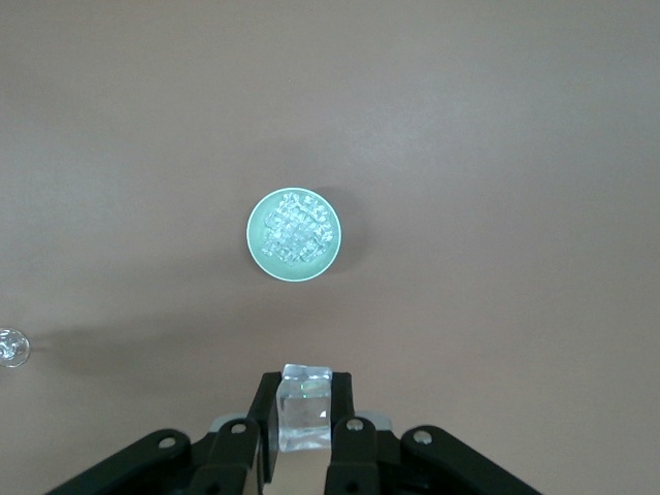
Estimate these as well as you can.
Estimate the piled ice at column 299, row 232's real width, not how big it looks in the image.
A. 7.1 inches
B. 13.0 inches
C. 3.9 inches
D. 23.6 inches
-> C
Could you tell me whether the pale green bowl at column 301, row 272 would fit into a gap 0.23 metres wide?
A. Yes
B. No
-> A
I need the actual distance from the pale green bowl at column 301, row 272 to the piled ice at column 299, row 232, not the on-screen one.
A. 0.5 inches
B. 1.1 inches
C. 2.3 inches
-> C
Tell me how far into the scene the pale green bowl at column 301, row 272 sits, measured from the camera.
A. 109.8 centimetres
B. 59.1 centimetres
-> B
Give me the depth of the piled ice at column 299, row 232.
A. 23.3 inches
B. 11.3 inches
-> A
